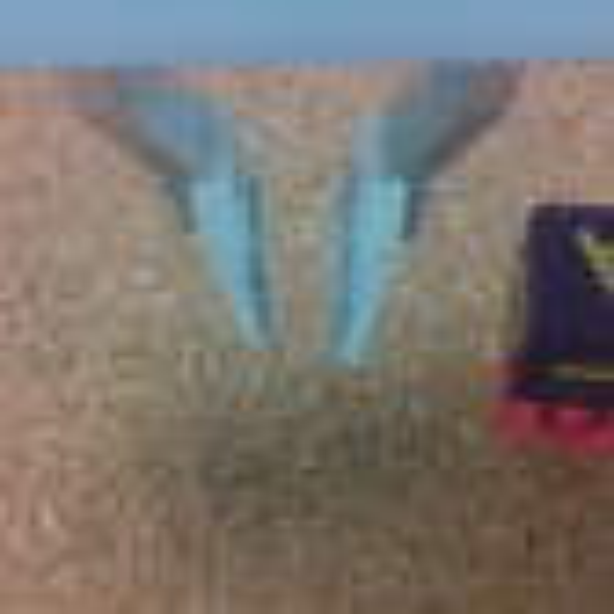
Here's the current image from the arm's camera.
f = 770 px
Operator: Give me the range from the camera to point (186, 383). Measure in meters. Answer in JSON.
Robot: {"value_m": 0.241}
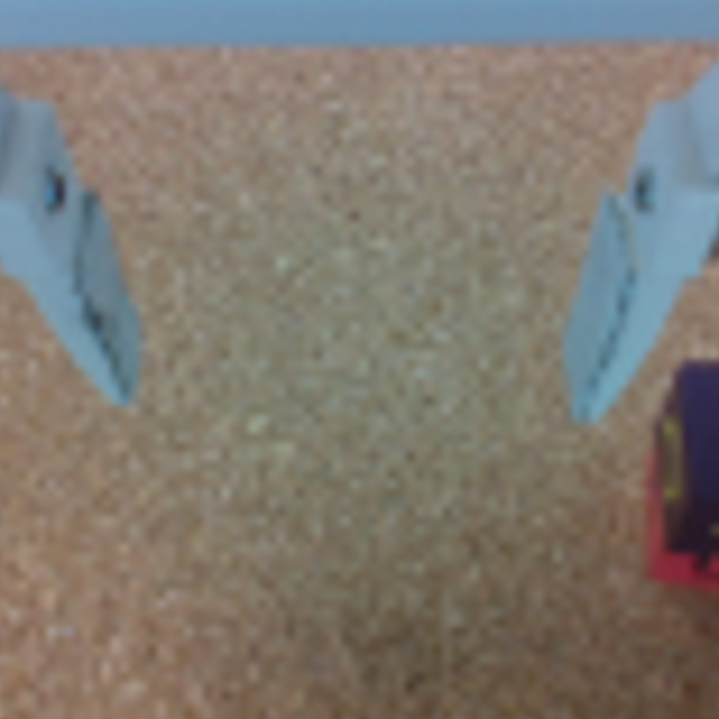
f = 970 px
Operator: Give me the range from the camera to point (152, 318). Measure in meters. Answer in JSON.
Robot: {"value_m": 0.342}
